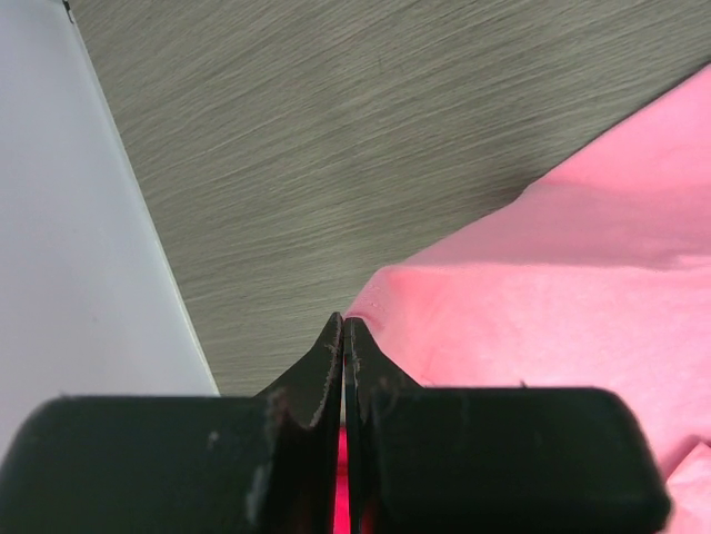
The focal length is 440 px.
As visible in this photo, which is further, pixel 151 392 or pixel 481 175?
pixel 151 392

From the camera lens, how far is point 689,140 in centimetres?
23.1

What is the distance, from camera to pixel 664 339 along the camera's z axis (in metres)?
0.258

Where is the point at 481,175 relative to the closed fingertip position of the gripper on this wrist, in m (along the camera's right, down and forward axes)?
(0.085, -0.080, 0.134)

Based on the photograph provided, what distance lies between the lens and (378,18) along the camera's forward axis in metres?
0.283

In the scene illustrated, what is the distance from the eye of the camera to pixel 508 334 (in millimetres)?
295

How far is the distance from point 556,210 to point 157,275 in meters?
0.385

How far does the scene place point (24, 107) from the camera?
15.42 inches

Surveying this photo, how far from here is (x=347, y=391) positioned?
8.7 cm

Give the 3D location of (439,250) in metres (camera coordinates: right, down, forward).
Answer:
(0.058, -0.013, 0.304)

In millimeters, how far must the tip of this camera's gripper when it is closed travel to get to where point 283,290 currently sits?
238

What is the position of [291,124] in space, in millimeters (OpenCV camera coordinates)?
(-49, -110, 331)

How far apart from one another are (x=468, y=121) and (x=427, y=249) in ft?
0.295

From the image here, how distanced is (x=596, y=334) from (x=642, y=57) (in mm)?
160

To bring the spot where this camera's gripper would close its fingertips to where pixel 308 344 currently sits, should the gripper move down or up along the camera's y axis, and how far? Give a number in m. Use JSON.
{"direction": "down", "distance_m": 0.048}

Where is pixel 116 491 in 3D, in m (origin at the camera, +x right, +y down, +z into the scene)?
(-0.017, 0.015, 0.030)

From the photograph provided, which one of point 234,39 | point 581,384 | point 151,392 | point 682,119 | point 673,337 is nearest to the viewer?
point 682,119

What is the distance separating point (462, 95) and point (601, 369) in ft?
0.644

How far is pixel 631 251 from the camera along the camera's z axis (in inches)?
9.91

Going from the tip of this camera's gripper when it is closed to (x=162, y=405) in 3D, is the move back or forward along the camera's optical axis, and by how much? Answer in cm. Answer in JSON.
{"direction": "back", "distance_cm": 11.5}

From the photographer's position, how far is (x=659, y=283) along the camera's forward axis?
25.0 cm

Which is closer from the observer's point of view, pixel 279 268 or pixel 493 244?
pixel 493 244

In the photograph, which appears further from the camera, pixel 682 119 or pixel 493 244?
pixel 493 244

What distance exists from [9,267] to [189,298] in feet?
0.481

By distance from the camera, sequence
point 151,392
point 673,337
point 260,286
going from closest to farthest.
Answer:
point 673,337 → point 260,286 → point 151,392

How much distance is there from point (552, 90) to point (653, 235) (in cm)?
10.2

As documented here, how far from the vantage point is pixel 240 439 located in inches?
1.27
